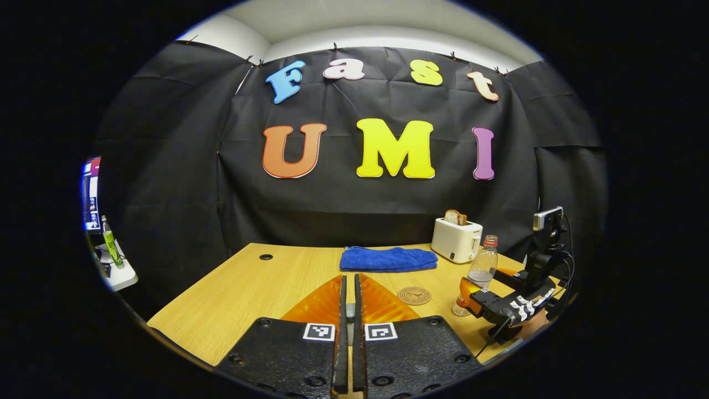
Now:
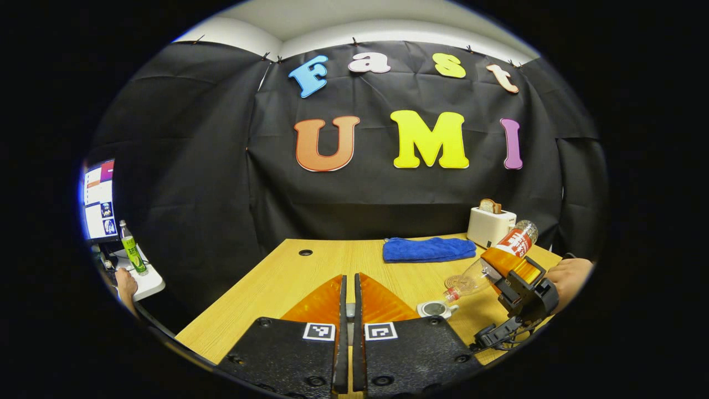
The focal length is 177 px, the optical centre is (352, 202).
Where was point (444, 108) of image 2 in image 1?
[413, 116]
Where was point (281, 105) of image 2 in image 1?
[254, 109]
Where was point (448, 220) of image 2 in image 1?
[411, 230]
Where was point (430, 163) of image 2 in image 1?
[393, 172]
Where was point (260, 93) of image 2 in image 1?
[236, 97]
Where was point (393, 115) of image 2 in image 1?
[359, 123]
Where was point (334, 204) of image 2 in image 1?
[295, 211]
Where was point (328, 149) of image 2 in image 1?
[293, 156]
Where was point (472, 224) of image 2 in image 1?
[436, 234]
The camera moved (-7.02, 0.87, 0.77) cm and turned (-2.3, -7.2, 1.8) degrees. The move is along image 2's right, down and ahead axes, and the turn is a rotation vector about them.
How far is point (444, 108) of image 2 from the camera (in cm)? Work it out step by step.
Match in image 1: (413, 116)
Lens distortion: too large to triangulate
Depth by eye ~ 63.5 cm
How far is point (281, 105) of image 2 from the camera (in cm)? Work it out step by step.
Match in image 1: (254, 109)
Lens distortion: too large to triangulate
Depth by eye ~ 76.9 cm
